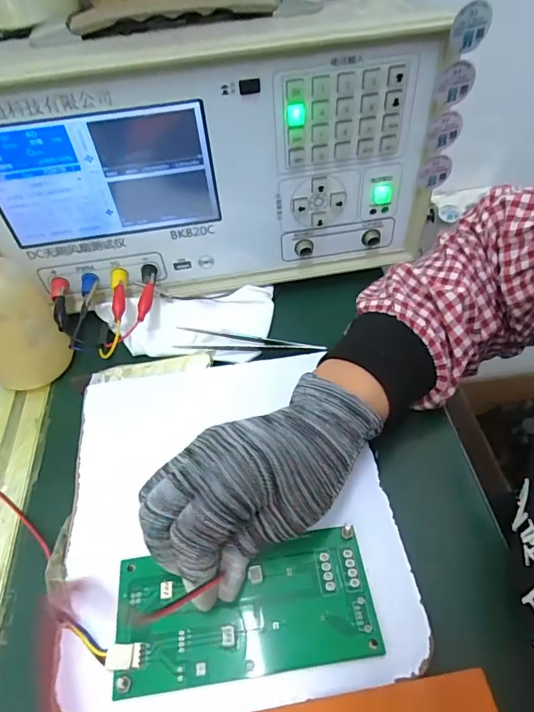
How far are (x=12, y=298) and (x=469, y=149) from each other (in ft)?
1.729

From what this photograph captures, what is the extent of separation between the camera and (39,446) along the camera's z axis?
339 millimetres

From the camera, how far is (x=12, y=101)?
0.285m

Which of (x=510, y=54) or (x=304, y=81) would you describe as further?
(x=510, y=54)

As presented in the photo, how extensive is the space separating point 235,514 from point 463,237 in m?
0.258

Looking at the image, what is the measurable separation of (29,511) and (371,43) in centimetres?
37.3

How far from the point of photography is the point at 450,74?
0.300 m

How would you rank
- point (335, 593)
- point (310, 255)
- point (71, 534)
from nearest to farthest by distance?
point (335, 593)
point (71, 534)
point (310, 255)

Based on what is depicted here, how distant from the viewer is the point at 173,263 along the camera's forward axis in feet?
1.284

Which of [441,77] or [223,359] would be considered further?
[223,359]

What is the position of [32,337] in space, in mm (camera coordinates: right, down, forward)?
(-175, -14, 344)

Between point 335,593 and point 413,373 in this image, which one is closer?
point 335,593

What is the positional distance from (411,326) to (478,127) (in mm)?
363

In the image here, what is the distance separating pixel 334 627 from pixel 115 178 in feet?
1.043

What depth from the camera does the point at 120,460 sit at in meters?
0.320

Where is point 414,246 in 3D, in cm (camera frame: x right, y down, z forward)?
(13.1, -9.7, 41.0)

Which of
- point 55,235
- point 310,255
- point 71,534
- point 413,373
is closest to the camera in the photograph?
point 71,534

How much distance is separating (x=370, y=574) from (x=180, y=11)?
1.216 feet

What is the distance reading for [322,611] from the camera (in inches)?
9.57

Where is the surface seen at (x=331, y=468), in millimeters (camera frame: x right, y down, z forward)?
(34, 60, 245)

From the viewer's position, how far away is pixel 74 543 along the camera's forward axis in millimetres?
275

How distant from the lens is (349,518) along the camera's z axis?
0.276m

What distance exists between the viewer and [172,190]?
0.346 meters
